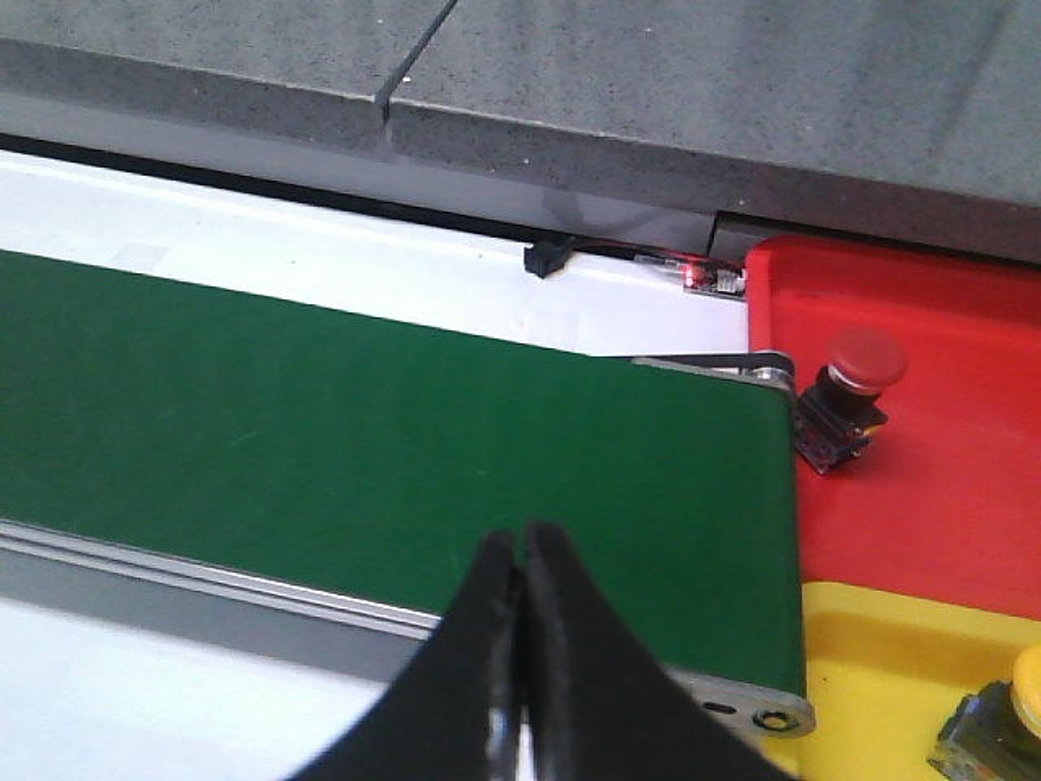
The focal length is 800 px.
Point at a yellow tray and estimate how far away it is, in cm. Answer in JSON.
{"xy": [895, 667], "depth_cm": 35.8}
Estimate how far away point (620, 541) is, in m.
0.322
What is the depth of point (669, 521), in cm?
33.0
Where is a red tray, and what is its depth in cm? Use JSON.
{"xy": [952, 490], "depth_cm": 43.3}
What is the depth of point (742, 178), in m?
0.487
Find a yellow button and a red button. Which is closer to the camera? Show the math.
Yellow button: at (1023, 689), depth ≈ 28.4 cm
Red button: at (862, 363), depth ≈ 38.9 cm
Depths: 28.4 < 38.9
Answer: yellow button
